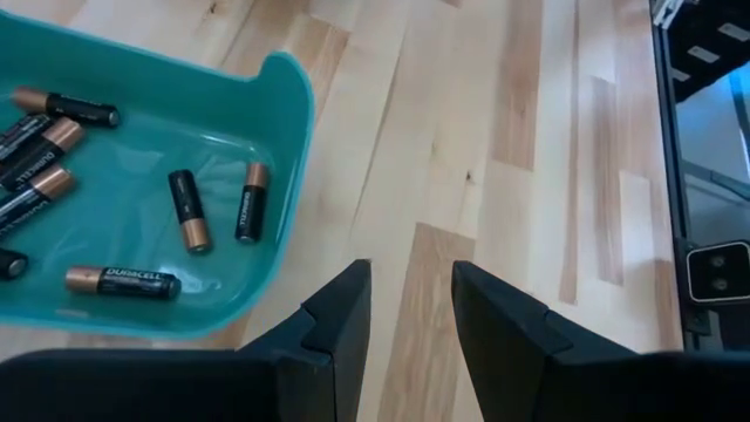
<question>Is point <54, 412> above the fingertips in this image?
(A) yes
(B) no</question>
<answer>(B)</answer>
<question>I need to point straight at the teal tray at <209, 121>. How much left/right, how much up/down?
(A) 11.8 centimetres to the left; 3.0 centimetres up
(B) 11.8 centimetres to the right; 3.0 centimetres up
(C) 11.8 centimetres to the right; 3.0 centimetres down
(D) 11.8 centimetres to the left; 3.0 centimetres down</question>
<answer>(A)</answer>
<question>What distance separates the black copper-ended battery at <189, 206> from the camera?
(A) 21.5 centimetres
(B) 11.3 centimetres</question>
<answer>(A)</answer>
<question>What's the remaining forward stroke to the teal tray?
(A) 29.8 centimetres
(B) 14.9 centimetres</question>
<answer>(B)</answer>
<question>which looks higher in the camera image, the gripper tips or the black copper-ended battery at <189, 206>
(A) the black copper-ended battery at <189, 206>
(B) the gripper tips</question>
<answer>(A)</answer>
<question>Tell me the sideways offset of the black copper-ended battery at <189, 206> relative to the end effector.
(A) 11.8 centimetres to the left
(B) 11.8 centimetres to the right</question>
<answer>(A)</answer>
